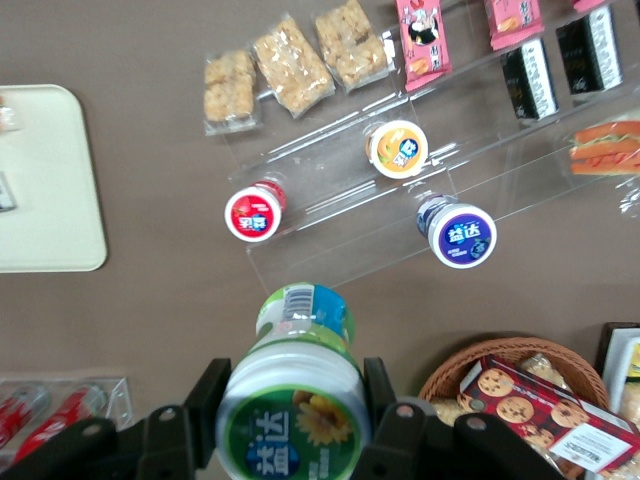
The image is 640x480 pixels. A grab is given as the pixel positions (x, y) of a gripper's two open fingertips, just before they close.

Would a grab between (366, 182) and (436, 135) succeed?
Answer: Yes

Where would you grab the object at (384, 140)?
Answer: [[363, 171], [428, 132]]

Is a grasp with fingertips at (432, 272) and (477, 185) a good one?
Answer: Yes

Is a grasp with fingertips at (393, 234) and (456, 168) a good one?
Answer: No

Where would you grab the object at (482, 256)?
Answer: [[427, 261], [481, 197]]

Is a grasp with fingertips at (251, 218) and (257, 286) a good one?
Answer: No

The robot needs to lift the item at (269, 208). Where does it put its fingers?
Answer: [[233, 184], [282, 235]]

